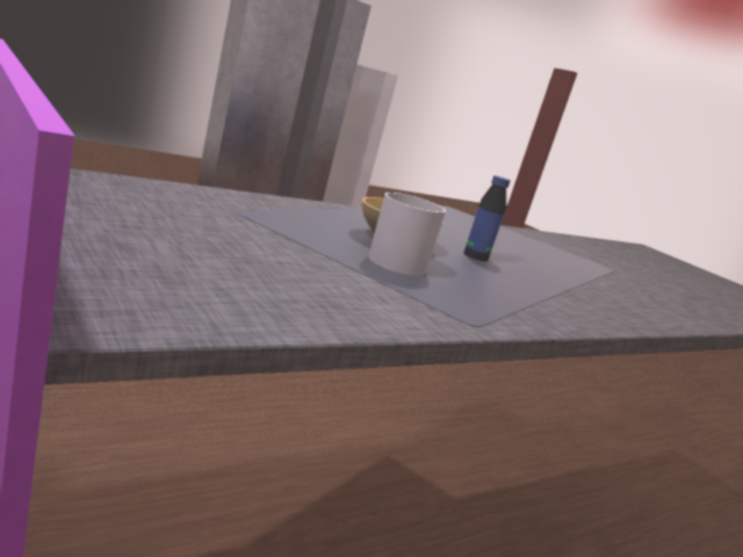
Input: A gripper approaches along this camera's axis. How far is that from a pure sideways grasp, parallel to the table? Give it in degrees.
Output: ~17 deg
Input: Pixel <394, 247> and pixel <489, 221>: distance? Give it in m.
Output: ~0.254 meters
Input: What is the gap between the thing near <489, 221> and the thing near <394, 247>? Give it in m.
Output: ~0.162 meters
